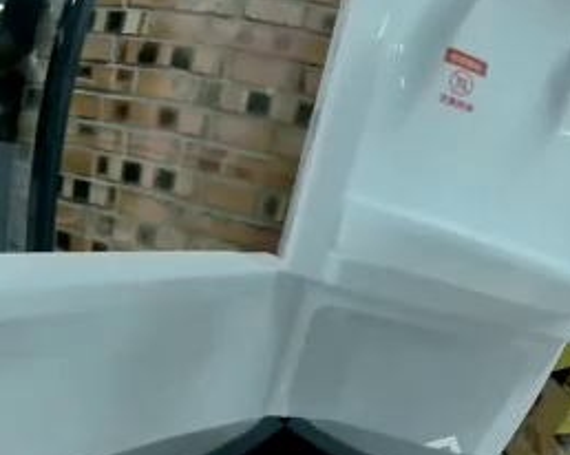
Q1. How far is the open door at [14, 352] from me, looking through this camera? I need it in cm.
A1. The camera is 11.7cm from the open door at [14, 352].

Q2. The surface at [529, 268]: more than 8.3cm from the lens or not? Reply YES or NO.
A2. YES

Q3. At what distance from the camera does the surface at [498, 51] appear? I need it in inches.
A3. It's 8.4in away.

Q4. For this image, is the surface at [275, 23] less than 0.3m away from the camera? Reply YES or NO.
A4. NO

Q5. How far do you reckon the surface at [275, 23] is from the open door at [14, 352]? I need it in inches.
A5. Straight line: 24.9in.

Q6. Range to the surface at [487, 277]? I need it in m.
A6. Its depth is about 0.193m.

